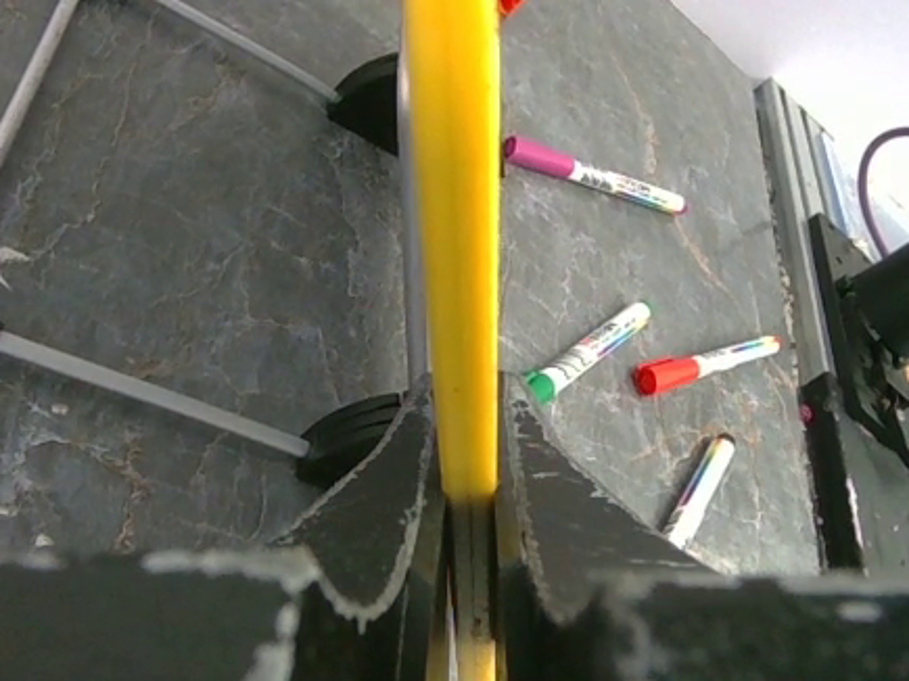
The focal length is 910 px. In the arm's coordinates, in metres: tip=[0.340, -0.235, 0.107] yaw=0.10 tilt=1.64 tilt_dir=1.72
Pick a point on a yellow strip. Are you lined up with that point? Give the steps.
Yellow strip: pixel (462, 197)
Going straight down, the gripper lands at: (216, 604)
Offset right in the picture ≈ -0.044 m, after correcting for the viewing angle (in raw pixels, the point is right of the landing spot)
Offset up in the picture ≈ -0.036 m, after correcting for the viewing angle (in raw pixels, the point is above the landing spot)
Picture right, in the arm's axes = (cos(yaw), sin(yaw)) = (cos(0.10), sin(0.10)) = (0.995, 0.100)
Picture up, in the arm's axes = (-sin(yaw), cos(yaw)) = (-0.100, 0.995)
Move = offset right × picture right + offset up × picture up = -0.044 × (0.995, 0.100) + (-0.036) × (-0.100, 0.995) = (-0.040, -0.040) m
Target = tip + move = (0.340, -0.235) + (-0.040, -0.040) = (0.300, -0.275) m
Distance to move = √((-0.040)² + (-0.040)²) = 0.057 m
Lined up (within 0.02 m)? 0.057 ≥ 0.02, so no
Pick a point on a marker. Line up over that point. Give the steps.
Marker: pixel (529, 155)
Going straight down, the gripper lands at: (216, 604)
Offset right in the picture ≈ 0.100 m
Offset up in the picture ≈ 0.235 m
Picture right, in the arm's axes = (cos(yaw), sin(yaw)) = (cos(0.10), sin(0.10)) = (0.995, 0.100)
Picture up, in the arm's axes = (-sin(yaw), cos(yaw)) = (-0.100, 0.995)
Move = offset right × picture right + offset up × picture up = 0.100 × (0.995, 0.100) + 0.235 × (-0.100, 0.995) = (0.076, 0.244) m
Target = tip + move = (0.340, -0.235) + (0.076, 0.244) = (0.416, 0.009) m
Distance to move = √(0.076² + 0.244²) = 0.256 m
Lined up already (within 0.02 m)? 0.256 ≥ 0.02, so no
